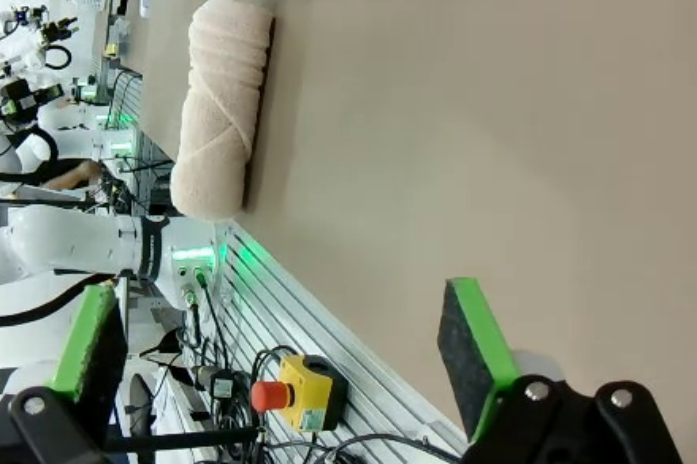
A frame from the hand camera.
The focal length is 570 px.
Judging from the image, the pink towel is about 211 mm long.
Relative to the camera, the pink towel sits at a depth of 537 mm.
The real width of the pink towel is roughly 71 mm.
